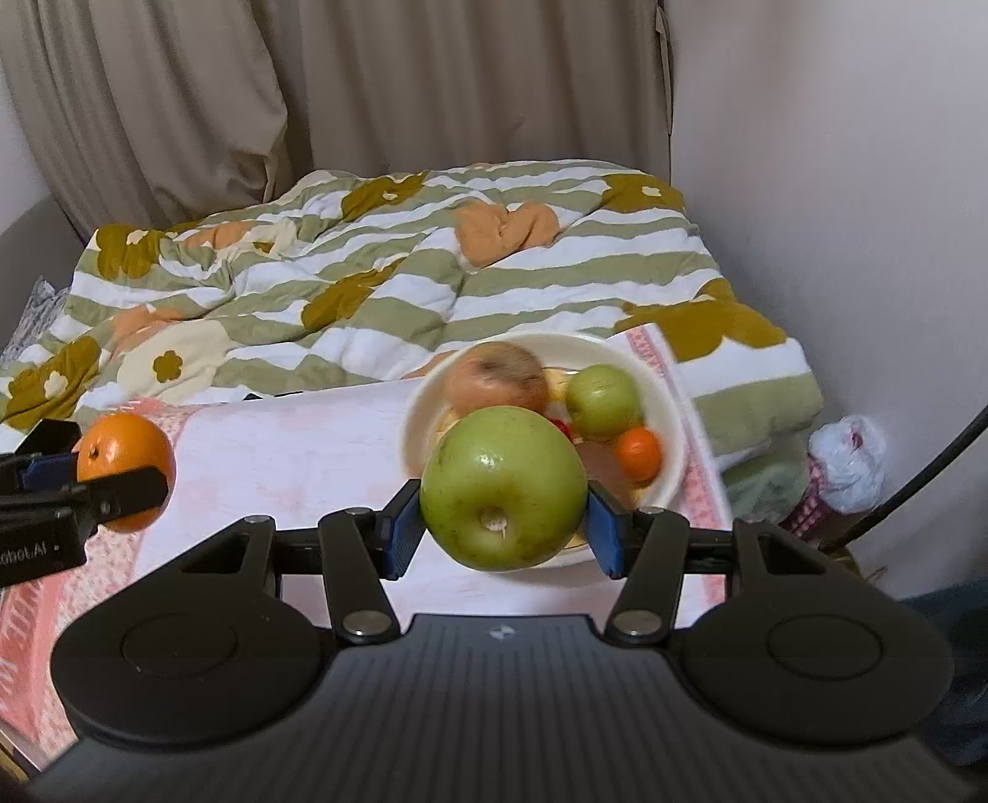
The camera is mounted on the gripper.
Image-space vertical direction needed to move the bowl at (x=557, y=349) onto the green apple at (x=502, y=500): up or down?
down
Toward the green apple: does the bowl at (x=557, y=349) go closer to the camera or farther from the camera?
closer
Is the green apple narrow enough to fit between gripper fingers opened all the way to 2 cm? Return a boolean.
false
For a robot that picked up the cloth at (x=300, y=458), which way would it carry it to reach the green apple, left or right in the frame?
right
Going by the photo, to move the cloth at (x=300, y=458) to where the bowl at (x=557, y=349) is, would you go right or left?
right
